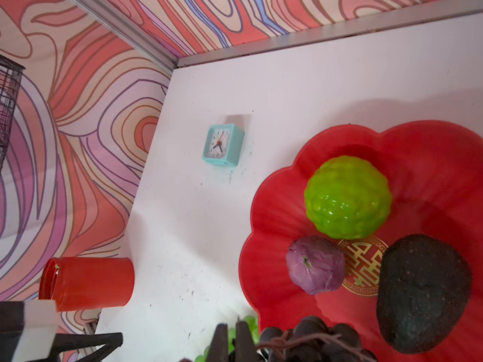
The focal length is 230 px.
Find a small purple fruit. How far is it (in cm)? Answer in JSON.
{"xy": [315, 263], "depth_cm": 22.8}
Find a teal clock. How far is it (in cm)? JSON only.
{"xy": [223, 144], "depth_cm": 39.0}
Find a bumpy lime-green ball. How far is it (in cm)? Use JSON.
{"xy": [347, 198], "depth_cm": 20.6}
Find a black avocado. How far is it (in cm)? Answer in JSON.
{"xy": [423, 294], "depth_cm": 17.2}
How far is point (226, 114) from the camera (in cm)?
44.0
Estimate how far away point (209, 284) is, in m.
0.383
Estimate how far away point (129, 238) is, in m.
0.581
